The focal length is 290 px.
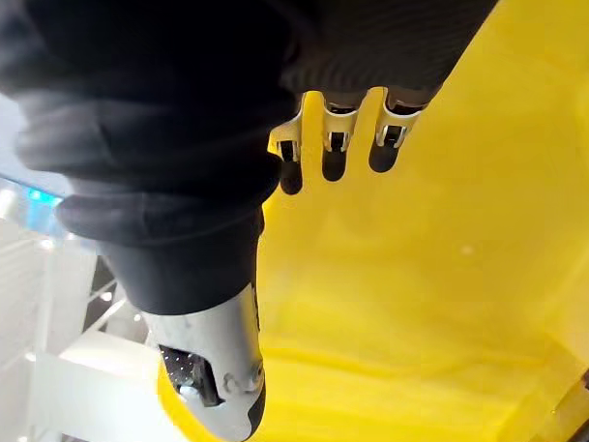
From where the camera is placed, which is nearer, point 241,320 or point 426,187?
point 241,320

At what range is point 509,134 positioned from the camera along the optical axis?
159 millimetres

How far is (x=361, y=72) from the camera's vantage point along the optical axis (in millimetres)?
76

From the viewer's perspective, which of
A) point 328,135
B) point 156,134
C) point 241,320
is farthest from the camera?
point 328,135

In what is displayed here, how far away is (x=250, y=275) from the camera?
0.07m

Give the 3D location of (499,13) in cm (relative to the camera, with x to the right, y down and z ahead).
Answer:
(10.0, -10.1, 14.6)

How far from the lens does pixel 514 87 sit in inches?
6.03

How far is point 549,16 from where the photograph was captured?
0.15m

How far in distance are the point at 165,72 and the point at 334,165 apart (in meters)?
0.12

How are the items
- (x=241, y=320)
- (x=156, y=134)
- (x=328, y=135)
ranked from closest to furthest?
1. (x=156, y=134)
2. (x=241, y=320)
3. (x=328, y=135)

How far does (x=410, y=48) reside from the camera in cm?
7.0

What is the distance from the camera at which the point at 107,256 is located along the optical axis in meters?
0.07

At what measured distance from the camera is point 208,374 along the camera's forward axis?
7.5cm

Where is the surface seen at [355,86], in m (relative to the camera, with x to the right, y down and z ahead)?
(0.017, -0.036, 0.081)

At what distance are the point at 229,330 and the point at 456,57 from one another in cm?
9.2

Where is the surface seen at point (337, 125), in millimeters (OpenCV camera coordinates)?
(20, -44, 136)

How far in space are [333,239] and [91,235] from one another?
0.14m

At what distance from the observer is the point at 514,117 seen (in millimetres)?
156

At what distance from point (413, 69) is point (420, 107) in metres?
0.04

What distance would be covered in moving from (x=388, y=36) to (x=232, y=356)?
0.09 metres

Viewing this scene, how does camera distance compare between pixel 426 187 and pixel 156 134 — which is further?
pixel 426 187

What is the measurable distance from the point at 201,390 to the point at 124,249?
0.04m
